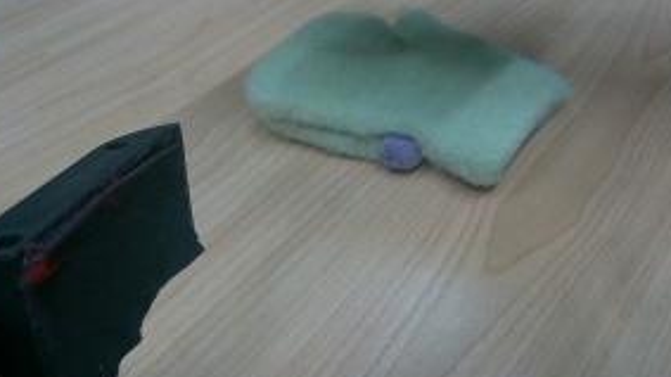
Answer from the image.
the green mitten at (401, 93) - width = 4.2 inches
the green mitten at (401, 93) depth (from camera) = 7.5 inches
